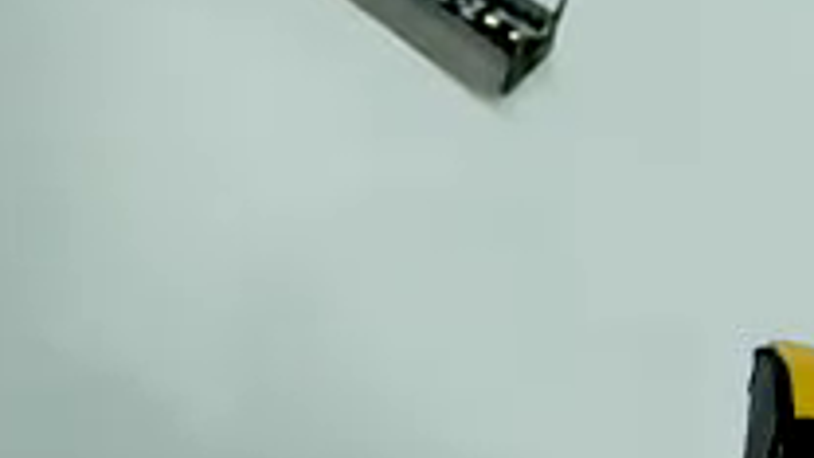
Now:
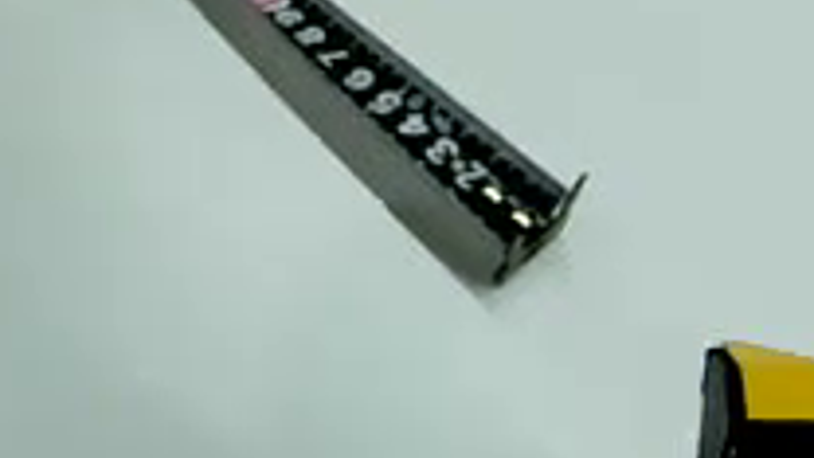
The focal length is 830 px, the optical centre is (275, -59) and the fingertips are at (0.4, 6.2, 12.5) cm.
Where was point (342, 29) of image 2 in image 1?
out of view
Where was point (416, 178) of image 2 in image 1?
[428, 15]
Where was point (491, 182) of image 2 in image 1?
[490, 11]
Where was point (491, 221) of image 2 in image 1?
[494, 40]
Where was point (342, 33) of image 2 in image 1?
out of view
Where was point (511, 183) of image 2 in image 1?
[506, 10]
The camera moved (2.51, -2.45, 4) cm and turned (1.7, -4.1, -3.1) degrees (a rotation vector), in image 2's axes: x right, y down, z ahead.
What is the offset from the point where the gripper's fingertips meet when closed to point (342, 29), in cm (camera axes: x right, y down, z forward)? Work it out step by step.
In image 1: out of view, so can't triangulate
Depth ≈ 21.8 cm
Right of the camera = (x − centre x) × depth ÷ focal length = (342 − 275) × 21.8 ÷ 830 = 1.8 cm
Down from the camera = (y − centre y) × depth ÷ focal length = (29 − (-59)) × 21.8 ÷ 830 = 2.3 cm
From the fingertips = (right, down, depth) − fingertips = (1.8, 2.3, 21.8) − (0.4, 6.2, 12.5) = (1.4, -3.9, 9.3) cm
If I closed now, would that point be between the fingertips? no
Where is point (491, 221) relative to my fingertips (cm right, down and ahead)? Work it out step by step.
In image 1: (494, 40)
Lens distortion: too large to triangulate
Depth ≈ 17.1 cm
Right of the camera ≈ 4.7 cm
Down from the camera ≈ 6.1 cm
From the fingertips = (right, down, depth) − fingertips = (4.7, 6.1, 17.1) − (0.4, 6.2, 12.5) = (4.3, -0.1, 4.6) cm
If I closed now, would that point be between the fingertips? no
